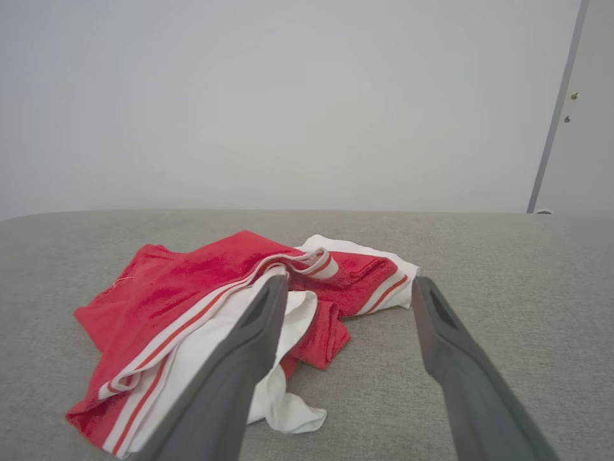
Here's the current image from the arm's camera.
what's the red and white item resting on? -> It's lying on a flat grey surface.
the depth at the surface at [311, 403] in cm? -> Maybe 19.1 cm.
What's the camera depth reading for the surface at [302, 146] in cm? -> 60.3 cm.
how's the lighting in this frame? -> even but a bit dim and hazy
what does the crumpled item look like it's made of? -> It looks like soft fabric, maybe a plush or terry cloth.
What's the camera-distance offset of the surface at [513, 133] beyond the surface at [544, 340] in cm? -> by 29.8 cm
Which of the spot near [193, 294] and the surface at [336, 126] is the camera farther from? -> The surface at [336, 126] is more distant.
